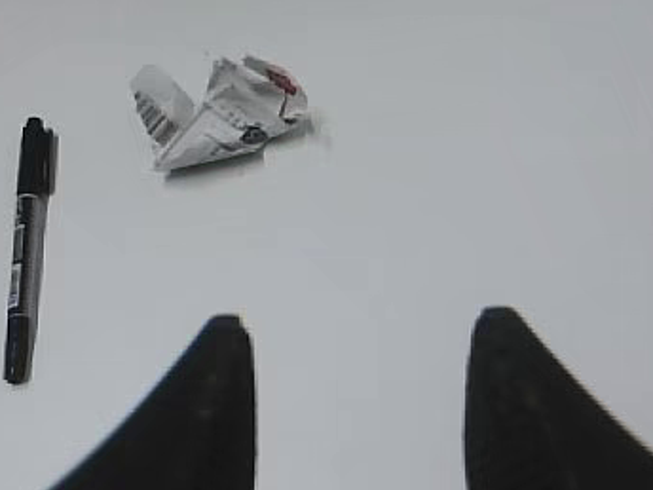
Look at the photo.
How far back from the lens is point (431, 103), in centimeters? 44.4 cm.
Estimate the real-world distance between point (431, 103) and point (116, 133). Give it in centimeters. 15.3 cm.
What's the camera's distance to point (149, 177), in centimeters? 43.7 cm.
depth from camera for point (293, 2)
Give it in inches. 19.5 in.
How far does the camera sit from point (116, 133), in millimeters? 454 mm.
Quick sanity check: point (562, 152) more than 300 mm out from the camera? Yes.
